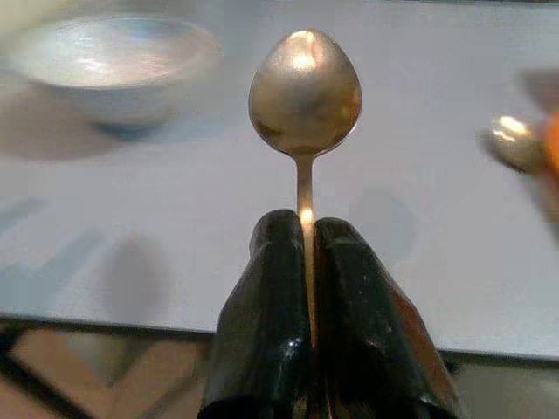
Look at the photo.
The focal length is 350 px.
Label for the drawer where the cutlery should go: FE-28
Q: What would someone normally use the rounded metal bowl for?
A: Holding or serving food
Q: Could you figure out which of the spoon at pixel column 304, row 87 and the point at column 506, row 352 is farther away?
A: the point at column 506, row 352
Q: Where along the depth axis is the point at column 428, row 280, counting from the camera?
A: 21.9 cm
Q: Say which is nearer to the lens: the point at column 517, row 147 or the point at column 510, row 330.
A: the point at column 510, row 330
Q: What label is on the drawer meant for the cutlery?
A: FE-28
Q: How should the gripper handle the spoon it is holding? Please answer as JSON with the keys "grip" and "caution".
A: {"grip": "hold the thin handle firmly between both fingers", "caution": "avoid squeezing so hard that the handle bends, and keep it from twisting"}
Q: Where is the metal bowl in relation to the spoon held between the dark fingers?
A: To its left, on the table
